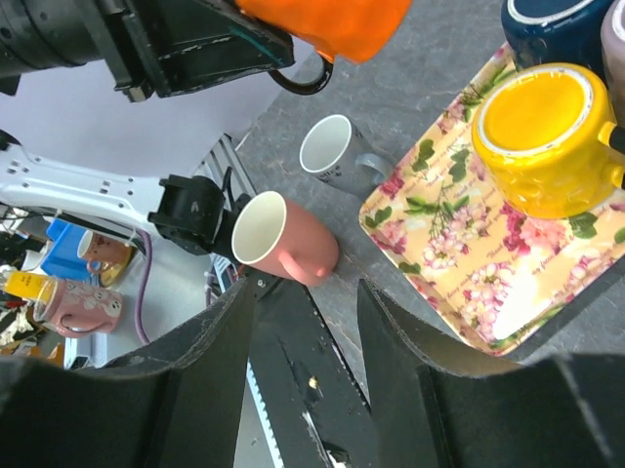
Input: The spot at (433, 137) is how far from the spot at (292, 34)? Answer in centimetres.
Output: 22.8 cm
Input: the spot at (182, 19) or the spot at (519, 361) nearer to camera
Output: the spot at (182, 19)
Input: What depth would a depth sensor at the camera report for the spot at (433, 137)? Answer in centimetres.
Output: 40.4 cm
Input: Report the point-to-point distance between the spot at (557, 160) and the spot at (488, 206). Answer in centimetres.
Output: 10.8 cm
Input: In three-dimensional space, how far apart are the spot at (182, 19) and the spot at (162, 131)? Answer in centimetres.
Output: 56.1 cm
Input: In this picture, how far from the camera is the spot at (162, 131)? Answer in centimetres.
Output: 72.8 cm
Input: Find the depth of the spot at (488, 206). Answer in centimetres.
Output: 34.1 cm
